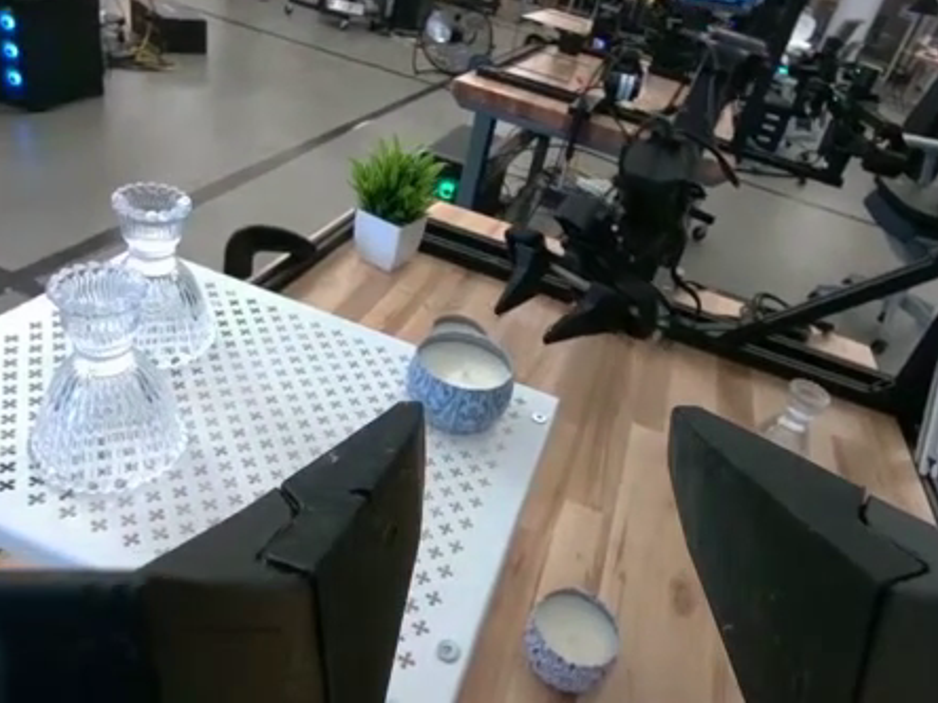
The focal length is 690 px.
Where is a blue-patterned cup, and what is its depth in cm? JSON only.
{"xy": [571, 628], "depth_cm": 45.0}
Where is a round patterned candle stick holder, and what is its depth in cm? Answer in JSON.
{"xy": [463, 383], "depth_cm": 38.5}
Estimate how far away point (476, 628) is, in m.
0.294
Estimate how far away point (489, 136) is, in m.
1.938
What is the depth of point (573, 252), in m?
0.710
